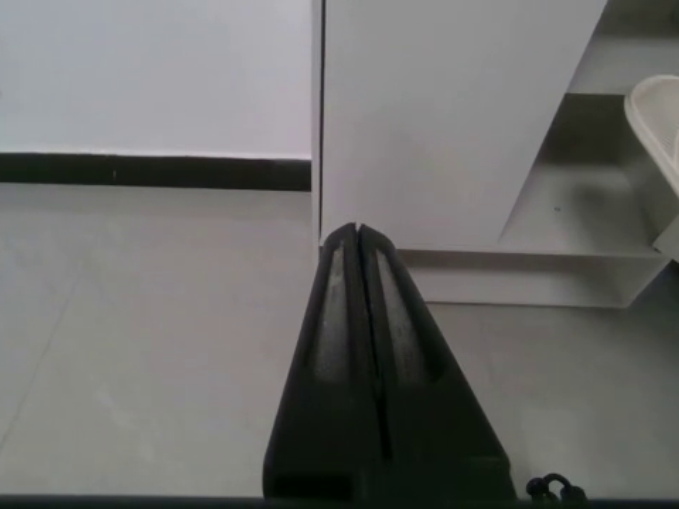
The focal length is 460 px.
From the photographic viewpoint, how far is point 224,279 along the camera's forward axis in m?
0.711

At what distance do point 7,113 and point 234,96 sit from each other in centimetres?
37.0

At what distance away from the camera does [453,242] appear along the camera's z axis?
597mm

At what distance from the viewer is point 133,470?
21.35 inches

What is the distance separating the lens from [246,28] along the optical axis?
0.634 m

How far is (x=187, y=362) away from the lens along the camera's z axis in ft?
2.060

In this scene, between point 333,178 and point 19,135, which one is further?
point 19,135

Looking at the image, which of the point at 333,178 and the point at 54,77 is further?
the point at 54,77

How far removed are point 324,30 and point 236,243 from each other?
42.7 cm

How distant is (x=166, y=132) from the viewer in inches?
29.40

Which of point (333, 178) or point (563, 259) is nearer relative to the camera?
point (333, 178)

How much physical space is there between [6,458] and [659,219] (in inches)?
34.64

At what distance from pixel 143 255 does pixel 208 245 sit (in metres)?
0.104

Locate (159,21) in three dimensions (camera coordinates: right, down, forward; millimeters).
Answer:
(-247, -319, 623)

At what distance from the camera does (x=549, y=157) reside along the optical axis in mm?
702

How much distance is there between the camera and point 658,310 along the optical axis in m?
0.726

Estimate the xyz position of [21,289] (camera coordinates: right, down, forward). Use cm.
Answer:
(-48.6, 5.3, 68.1)

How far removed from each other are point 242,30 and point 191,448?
55.9cm

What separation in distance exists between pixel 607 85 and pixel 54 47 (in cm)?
71.6

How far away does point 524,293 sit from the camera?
71.4 centimetres

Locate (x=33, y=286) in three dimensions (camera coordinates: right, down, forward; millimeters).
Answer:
(-470, 49, 684)
